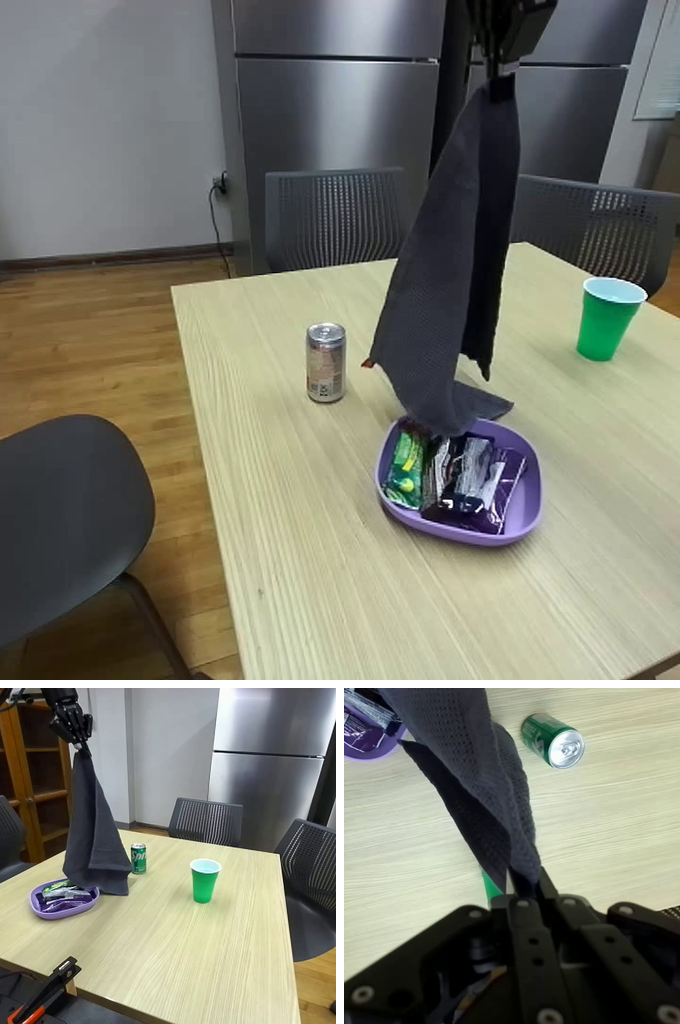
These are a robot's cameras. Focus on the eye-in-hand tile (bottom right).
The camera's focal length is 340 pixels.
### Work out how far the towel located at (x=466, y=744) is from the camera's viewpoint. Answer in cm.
16.7

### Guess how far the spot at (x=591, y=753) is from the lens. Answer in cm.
61.5

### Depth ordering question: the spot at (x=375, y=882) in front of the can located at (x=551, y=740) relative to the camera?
nope

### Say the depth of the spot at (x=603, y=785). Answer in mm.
663

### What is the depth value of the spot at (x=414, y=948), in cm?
10.0

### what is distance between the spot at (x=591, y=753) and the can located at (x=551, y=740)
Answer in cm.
17.6

